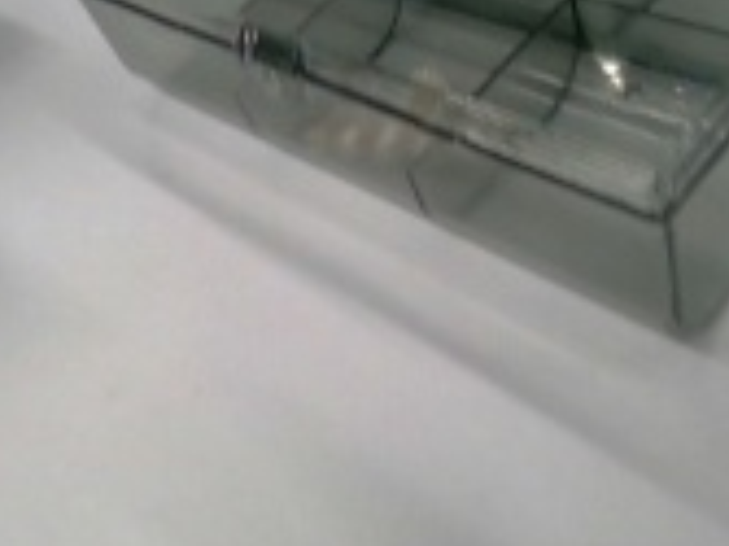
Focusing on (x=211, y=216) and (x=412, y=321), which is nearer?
(x=412, y=321)

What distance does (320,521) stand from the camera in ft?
0.624

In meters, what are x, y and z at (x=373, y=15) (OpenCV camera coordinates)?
(0.002, -0.072, 0.263)

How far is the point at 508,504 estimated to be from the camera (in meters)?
0.181

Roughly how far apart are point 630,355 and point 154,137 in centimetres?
15.4

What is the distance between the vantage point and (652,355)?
19.0cm

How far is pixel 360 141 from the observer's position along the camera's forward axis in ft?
0.683

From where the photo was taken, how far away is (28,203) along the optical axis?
0.908 feet

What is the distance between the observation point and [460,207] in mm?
203

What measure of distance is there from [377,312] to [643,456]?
0.217 feet

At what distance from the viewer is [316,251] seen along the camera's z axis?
0.232 metres

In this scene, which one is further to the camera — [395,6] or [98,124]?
[98,124]

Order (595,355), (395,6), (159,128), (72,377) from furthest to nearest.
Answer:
(159,128) → (395,6) → (72,377) → (595,355)

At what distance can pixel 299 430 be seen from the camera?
20.4cm

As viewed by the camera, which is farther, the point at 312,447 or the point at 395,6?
the point at 395,6

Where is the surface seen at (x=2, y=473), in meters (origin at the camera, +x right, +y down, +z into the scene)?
(-0.085, 0.047, 0.221)

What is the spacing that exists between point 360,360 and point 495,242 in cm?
3.9

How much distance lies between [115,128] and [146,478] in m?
0.122

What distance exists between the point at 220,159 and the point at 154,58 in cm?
3.3

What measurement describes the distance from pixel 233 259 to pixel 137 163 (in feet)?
0.182

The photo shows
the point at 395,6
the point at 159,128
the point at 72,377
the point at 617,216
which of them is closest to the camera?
the point at 617,216

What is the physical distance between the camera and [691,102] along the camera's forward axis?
21.9 cm

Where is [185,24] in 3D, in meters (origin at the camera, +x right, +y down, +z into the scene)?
(-0.043, -0.060, 0.224)
